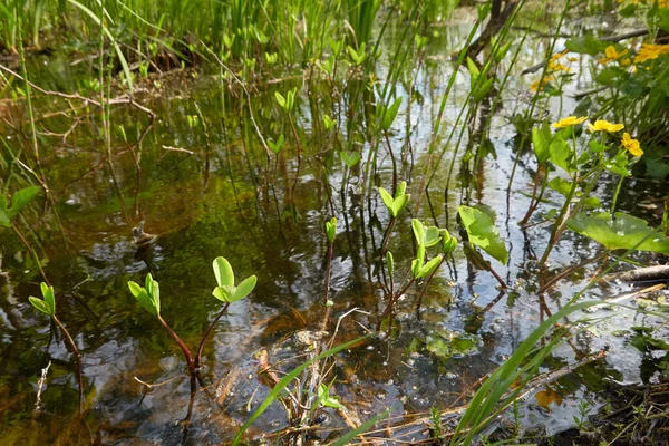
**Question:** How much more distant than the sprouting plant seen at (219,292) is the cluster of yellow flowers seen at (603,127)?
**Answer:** About 13.0 cm

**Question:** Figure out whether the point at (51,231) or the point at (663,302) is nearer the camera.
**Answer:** The point at (663,302)

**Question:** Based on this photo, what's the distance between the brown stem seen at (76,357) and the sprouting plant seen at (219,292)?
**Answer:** About 21.9 cm

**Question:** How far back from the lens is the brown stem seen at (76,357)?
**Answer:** About 74.2 cm

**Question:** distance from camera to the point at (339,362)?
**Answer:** About 75.2 cm

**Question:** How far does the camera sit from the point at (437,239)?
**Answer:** About 74.1 cm

